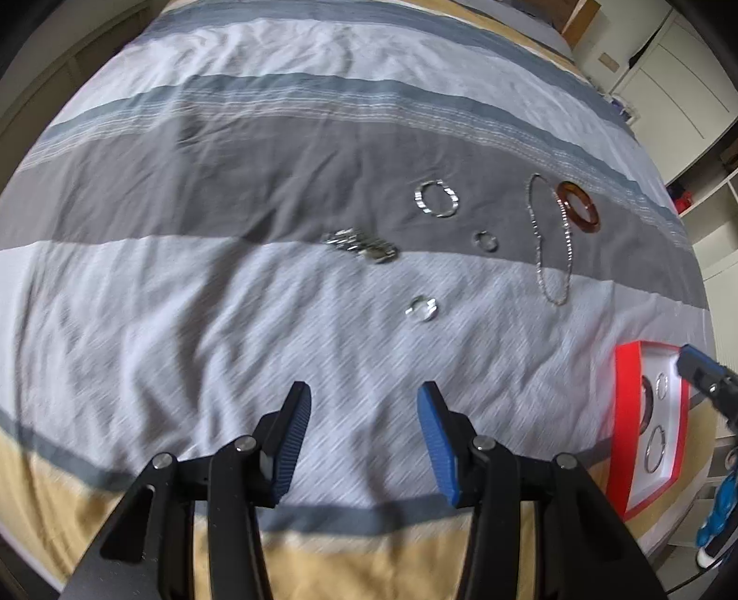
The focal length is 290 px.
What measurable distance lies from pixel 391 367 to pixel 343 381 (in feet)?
0.107

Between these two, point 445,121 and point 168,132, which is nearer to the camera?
point 168,132

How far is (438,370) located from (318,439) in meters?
0.091

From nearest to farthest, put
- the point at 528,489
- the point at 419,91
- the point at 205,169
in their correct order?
the point at 528,489 → the point at 205,169 → the point at 419,91

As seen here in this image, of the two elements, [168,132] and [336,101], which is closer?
[168,132]

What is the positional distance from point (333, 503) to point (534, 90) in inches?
28.86

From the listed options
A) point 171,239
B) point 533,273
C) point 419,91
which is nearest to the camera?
point 171,239

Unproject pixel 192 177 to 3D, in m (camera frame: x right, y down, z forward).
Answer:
(-0.153, -0.109, 0.203)

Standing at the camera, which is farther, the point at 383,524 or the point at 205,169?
the point at 205,169

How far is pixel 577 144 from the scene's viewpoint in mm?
363

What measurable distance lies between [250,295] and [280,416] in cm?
11.4

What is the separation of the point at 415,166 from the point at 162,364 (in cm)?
26.5

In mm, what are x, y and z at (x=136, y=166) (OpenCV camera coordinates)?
(-233, -139, 198)

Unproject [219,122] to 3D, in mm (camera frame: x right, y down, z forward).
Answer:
(-154, -188, 232)

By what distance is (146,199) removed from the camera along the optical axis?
189 mm

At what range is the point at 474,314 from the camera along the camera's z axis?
210mm

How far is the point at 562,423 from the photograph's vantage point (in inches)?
7.62

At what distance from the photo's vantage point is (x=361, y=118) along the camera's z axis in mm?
264

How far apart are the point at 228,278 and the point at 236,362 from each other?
59 mm

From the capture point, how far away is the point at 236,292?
183mm

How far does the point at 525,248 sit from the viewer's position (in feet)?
0.802

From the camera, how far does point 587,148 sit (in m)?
0.367

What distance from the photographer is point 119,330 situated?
153 millimetres
